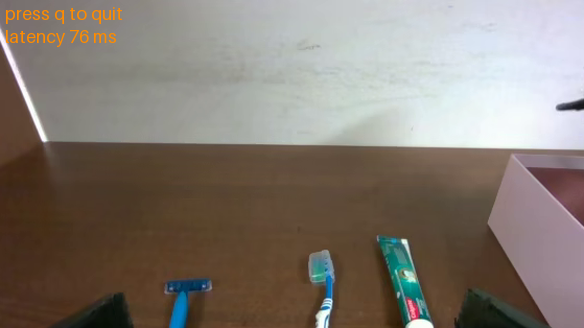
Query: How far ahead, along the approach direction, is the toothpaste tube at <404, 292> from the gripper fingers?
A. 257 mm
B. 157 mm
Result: B. 157 mm
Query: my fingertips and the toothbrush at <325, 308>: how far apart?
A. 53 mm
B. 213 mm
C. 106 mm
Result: B. 213 mm
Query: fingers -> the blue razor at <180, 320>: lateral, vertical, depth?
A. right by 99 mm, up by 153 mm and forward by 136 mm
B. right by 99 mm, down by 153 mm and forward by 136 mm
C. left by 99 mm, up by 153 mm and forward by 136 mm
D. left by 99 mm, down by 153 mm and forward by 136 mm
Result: D. left by 99 mm, down by 153 mm and forward by 136 mm
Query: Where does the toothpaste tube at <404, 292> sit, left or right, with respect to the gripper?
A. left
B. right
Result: B. right
